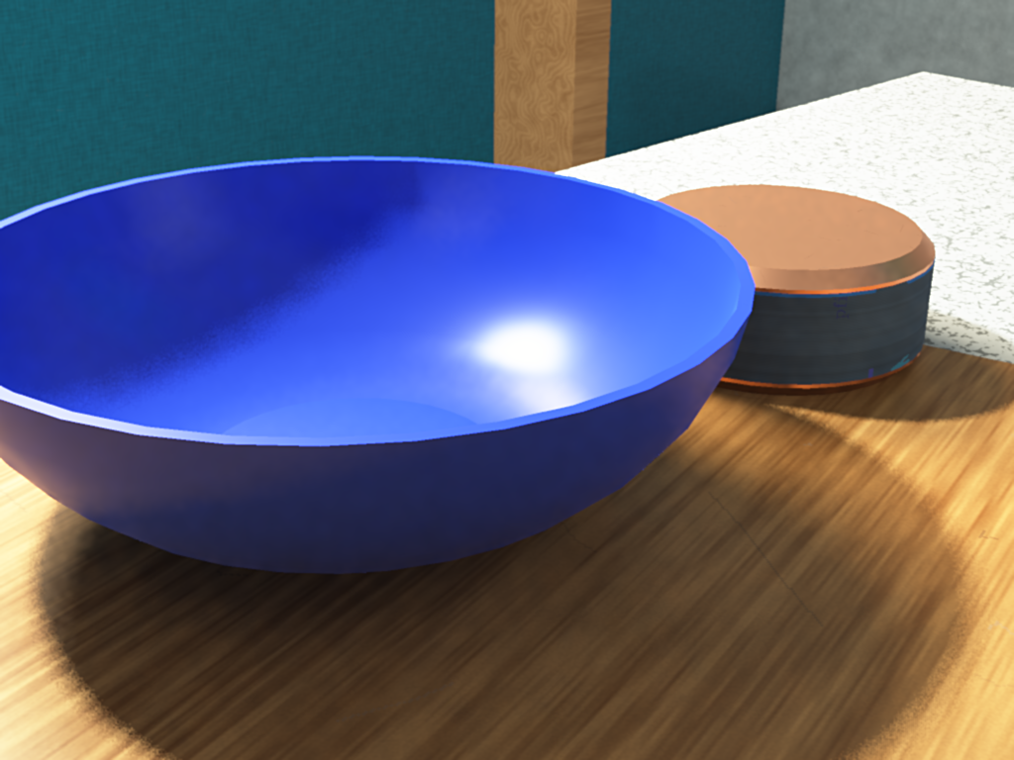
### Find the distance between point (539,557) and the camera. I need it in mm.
307 mm

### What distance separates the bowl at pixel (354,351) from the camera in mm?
384 mm

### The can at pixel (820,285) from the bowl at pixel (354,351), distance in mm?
121 mm

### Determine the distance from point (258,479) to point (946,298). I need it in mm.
279 mm

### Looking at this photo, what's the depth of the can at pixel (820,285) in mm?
367 mm

